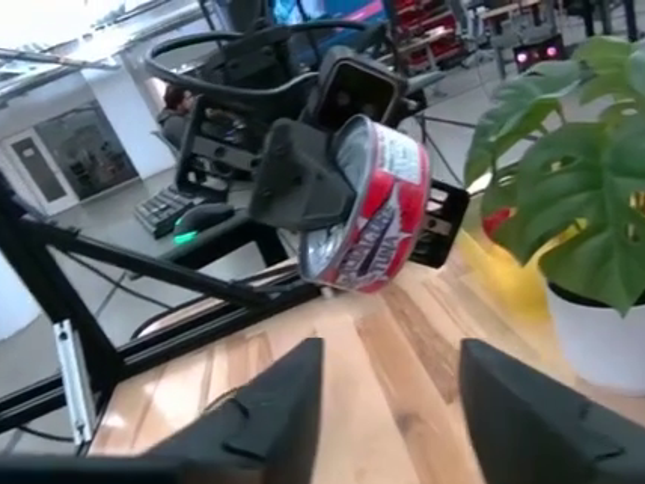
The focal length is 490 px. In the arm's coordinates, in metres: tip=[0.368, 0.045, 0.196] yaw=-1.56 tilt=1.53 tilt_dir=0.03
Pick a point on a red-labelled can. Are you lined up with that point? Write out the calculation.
Red-labelled can: at (372, 207)
Spot straight below the gripper: below the picture
Offset right in the picture ~ 0.001 m
Offset up in the picture ~ 0.113 m
Picture right, in the arm's axes = (cos(yaw), sin(yaw)) = (cos(-1.56), sin(-1.56)) = (0.011, -1.000)
Picture up, in the arm's axes = (-sin(yaw), cos(yaw)) = (1.000, 0.011)
Move = offset right * picture right + offset up * picture up = 0.001 * (0.011, -1.000) + 0.113 * (1.000, 0.011) = (0.113, 0.000) m
New position = tip + move = (0.368, 0.045) + (0.113, 0.000) = (0.481, 0.045) m
Distance to move = sqrt(0.113**2 + 0.000**2) = 0.113 m
Lined up (within 0.02 m)? 0.113 >= 0.02, so no
